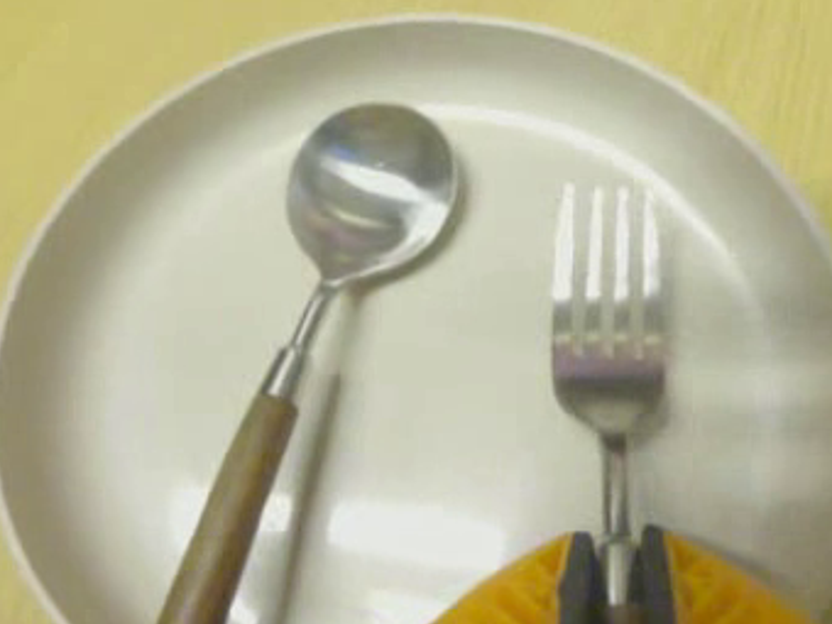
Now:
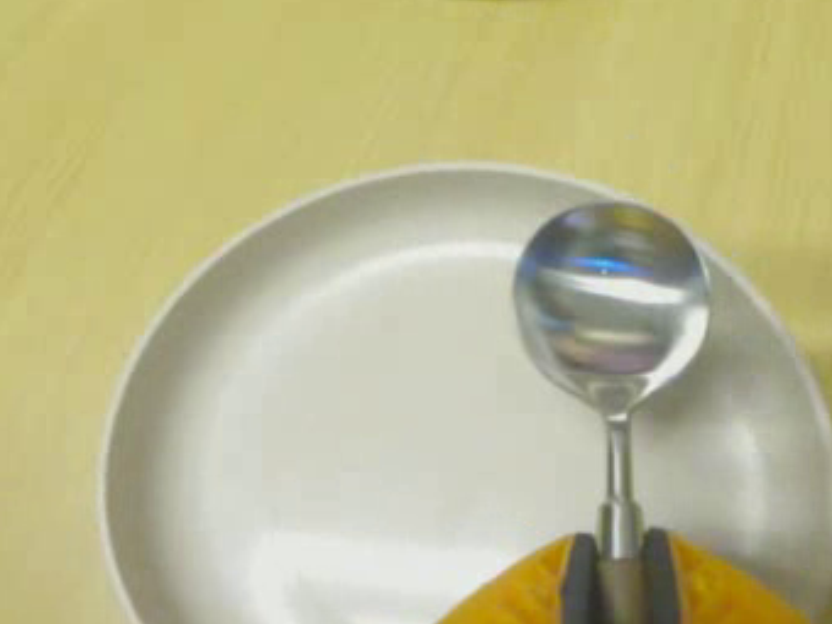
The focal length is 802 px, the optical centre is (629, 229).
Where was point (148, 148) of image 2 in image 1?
[102, 26]
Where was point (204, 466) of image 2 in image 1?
[118, 358]
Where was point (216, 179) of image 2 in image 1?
[170, 54]
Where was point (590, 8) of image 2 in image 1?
out of view
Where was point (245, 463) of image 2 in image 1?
[165, 356]
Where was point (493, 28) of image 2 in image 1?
out of view
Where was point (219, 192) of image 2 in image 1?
[171, 66]
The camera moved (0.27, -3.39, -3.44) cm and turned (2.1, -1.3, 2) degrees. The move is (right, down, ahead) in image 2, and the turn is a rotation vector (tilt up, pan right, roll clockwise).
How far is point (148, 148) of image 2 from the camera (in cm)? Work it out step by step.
Same point in image 1: (102, 26)
Lens distortion: too large to triangulate
Depth ≈ 29.1 cm
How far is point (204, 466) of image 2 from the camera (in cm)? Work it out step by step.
Same point in image 1: (118, 358)
Lens distortion: too large to triangulate
Depth ≈ 21.3 cm
